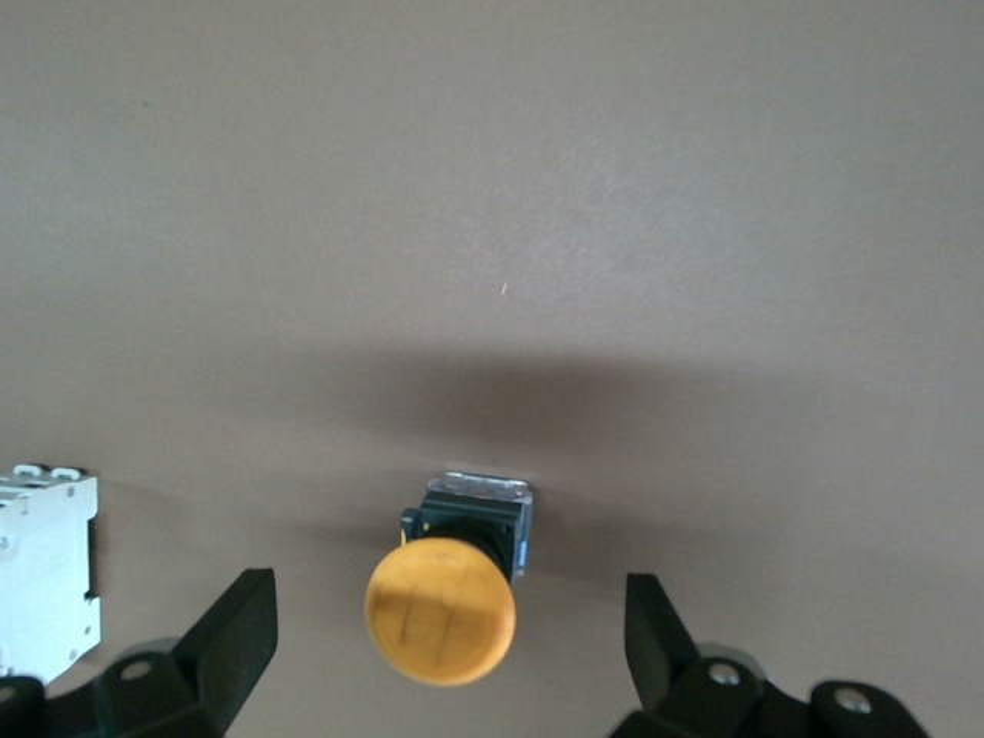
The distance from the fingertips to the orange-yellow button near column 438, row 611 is 2.0cm.
